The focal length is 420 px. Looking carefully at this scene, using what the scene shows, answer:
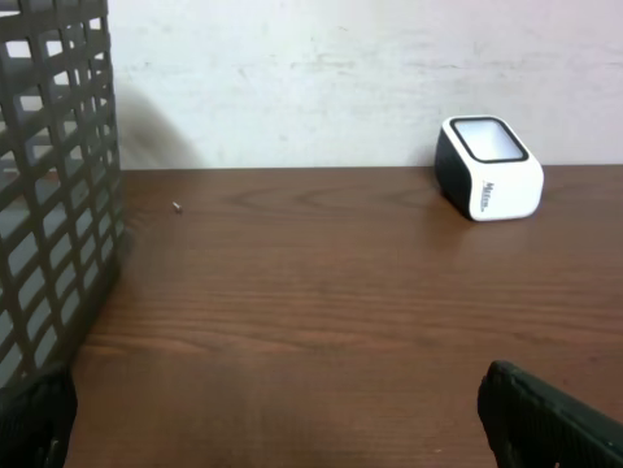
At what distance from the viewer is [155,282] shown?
380 mm

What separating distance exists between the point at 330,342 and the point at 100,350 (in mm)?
177

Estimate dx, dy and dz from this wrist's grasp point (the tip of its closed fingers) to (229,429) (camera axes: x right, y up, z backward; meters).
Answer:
(-0.043, -0.089, -0.167)

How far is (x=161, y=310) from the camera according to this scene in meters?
0.35

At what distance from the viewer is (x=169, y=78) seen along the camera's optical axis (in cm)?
53.5

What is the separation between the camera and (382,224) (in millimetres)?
490

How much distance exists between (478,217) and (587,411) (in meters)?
0.45

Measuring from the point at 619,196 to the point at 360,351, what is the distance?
457 mm

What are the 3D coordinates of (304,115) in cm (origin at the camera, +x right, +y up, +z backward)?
(-1.1, 16.3, -58.0)

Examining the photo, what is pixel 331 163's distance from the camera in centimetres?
62.1

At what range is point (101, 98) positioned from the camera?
29.8cm

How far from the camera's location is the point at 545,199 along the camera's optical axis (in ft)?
1.83

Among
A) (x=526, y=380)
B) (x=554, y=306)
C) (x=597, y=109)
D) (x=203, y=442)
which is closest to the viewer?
(x=526, y=380)

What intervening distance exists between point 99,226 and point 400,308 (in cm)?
25.5

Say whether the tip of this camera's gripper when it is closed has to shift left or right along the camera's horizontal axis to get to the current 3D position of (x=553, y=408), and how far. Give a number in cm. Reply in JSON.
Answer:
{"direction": "right", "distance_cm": 4.9}

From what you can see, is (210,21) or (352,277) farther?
(210,21)

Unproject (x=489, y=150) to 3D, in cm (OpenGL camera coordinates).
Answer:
(20.4, 9.7, -50.2)

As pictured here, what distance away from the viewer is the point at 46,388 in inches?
3.16

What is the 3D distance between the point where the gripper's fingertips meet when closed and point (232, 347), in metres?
0.24

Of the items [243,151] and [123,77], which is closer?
[123,77]

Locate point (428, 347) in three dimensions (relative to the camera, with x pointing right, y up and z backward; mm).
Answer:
(90, -87, -332)

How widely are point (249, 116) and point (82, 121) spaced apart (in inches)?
12.85

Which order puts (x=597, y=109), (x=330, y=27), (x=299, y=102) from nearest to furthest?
(x=330, y=27) < (x=299, y=102) < (x=597, y=109)

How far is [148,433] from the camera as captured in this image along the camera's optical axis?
0.26 metres

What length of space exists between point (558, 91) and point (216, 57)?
0.47 meters

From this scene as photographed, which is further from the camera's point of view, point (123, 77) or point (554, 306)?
point (123, 77)

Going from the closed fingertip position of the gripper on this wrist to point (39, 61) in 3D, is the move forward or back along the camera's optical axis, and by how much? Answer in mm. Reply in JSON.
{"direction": "forward", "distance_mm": 111}
